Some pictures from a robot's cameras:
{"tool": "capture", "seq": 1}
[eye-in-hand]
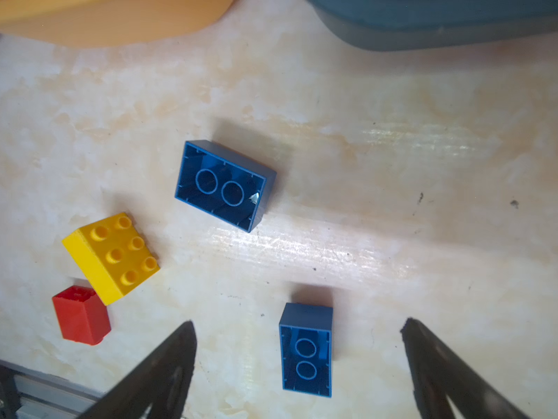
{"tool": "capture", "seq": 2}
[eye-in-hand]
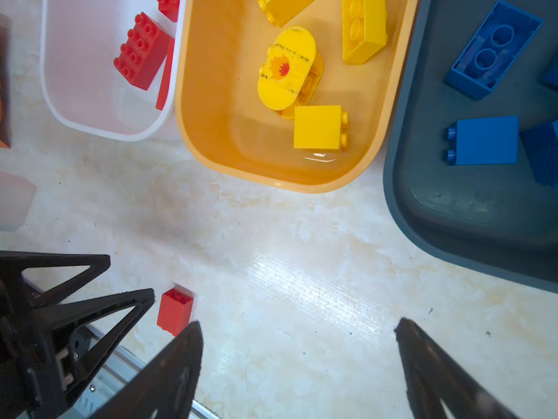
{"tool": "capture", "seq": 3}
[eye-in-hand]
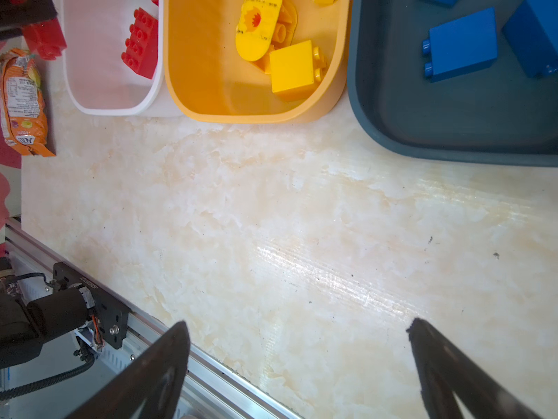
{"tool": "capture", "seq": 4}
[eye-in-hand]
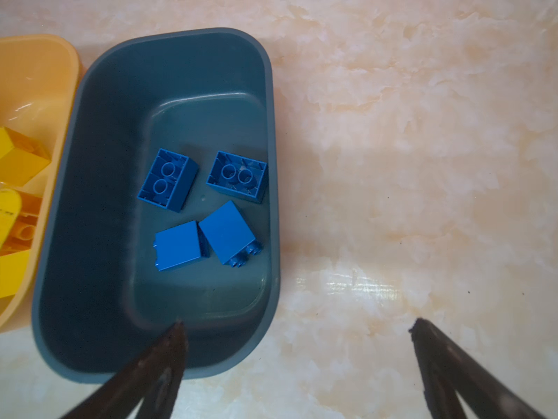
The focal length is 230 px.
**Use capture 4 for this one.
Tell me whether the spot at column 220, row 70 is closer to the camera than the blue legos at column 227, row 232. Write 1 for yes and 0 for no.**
0

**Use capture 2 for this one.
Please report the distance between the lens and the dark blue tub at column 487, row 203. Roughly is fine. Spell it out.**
seventeen centimetres

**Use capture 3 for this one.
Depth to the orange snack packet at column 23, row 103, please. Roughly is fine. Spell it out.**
forty-two centimetres

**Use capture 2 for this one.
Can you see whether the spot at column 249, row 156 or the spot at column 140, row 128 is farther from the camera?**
the spot at column 140, row 128

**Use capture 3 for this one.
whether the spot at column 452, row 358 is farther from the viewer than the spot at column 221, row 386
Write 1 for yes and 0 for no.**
0

